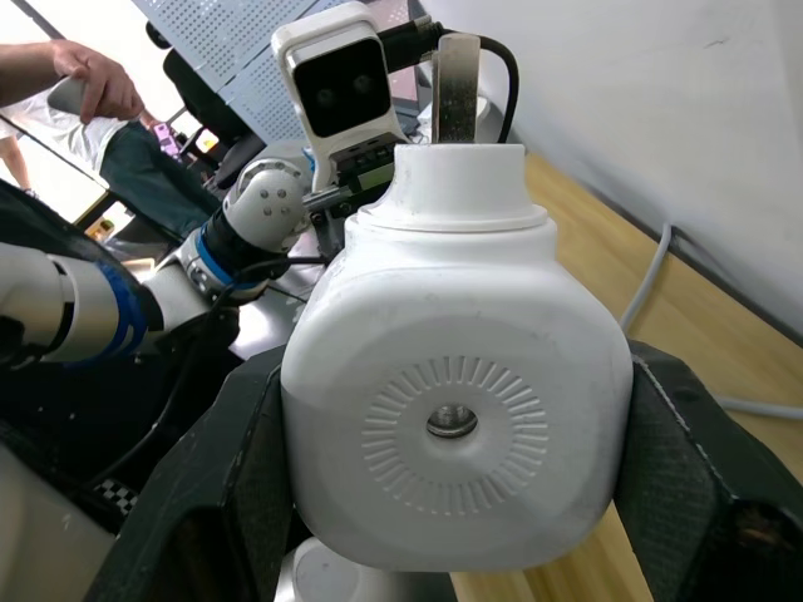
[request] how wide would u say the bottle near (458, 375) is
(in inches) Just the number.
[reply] 2.1
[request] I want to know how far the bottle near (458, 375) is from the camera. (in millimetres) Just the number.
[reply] 76
